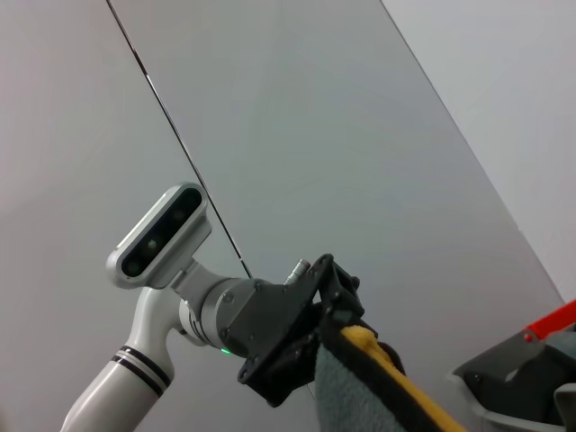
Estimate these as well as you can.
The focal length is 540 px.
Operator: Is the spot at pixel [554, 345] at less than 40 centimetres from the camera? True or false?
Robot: false
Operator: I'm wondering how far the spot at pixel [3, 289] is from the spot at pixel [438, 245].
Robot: About 620 millimetres apart.
